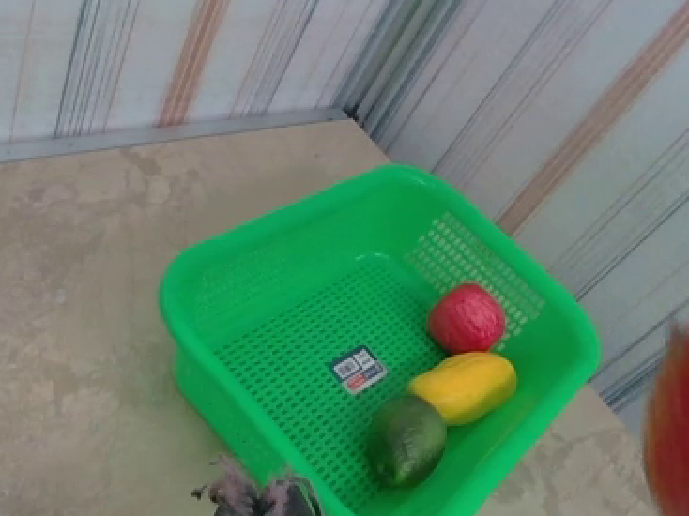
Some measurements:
width (the green basket): 27.0 cm
estimated width of the green fruit seen at <404, 447>: 5.9 cm
required jaw opening for the red fruit seen at <468, 321>: 6.6 cm
the green fruit seen at <404, 447> compared to the small white sticker seen at <355, 368>, nearer: The green fruit
camera depth of the green basket: 72.4 cm
